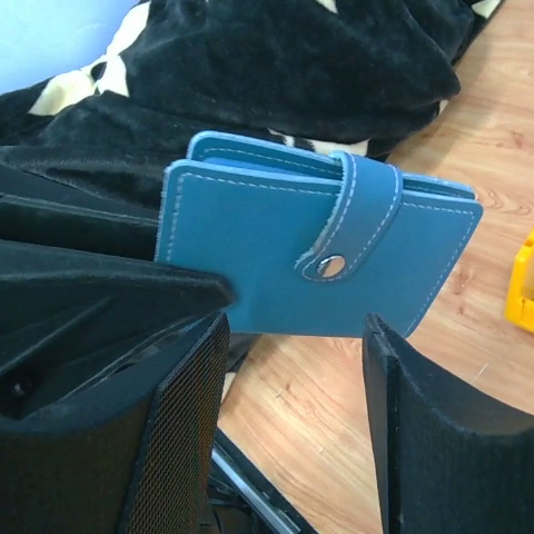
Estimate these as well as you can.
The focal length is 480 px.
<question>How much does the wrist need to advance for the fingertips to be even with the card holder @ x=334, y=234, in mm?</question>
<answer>Around 17 mm.</answer>
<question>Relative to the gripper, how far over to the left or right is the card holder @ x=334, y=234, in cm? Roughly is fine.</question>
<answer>Right by 1 cm.</answer>
